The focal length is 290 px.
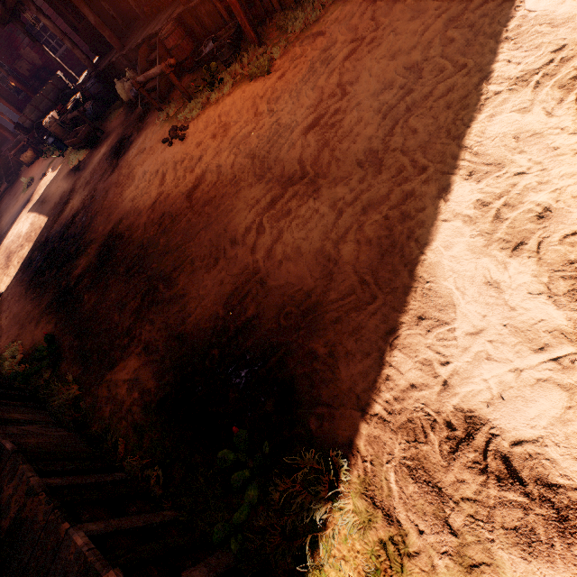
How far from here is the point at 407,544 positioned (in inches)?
66.6

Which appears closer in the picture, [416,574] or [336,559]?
[416,574]

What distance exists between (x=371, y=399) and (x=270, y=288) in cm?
153

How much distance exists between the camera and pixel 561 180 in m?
2.13

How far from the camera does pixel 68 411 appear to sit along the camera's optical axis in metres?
3.83

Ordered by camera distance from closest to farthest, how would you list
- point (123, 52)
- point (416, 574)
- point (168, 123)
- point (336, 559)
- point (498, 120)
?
point (416, 574) → point (336, 559) → point (498, 120) → point (168, 123) → point (123, 52)

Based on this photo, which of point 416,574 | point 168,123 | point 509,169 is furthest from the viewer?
point 168,123

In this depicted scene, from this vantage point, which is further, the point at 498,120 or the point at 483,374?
the point at 498,120

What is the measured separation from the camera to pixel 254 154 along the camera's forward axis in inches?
177

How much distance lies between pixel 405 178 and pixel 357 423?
2.31m

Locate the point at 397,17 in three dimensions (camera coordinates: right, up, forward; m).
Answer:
(1.56, 3.88, 4.14)

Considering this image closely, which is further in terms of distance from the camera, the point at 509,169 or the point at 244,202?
the point at 244,202

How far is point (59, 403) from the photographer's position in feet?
13.2

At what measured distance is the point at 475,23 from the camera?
10.8 feet

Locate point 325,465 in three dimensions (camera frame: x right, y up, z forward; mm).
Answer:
(271, -1284, 2092)

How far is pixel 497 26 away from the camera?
3096 millimetres

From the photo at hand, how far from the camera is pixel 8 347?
6070 millimetres

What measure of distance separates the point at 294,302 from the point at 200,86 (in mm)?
6513

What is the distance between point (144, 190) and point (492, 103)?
6025 millimetres

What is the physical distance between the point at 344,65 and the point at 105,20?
12156mm

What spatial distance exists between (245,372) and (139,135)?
8.25 meters

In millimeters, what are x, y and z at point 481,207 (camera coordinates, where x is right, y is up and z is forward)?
(1572, 656, 2346)

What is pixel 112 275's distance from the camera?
205 inches
